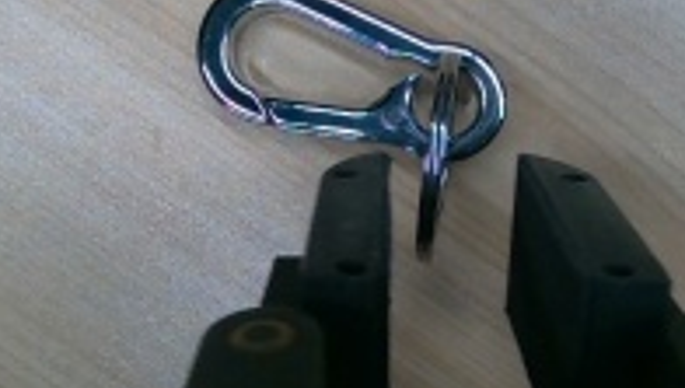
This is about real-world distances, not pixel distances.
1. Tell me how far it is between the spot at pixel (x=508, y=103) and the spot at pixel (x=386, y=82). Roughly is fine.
20 millimeters
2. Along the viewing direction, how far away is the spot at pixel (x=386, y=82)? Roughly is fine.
That's 121 millimeters.
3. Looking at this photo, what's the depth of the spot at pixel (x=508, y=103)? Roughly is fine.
119 millimeters, roughly.
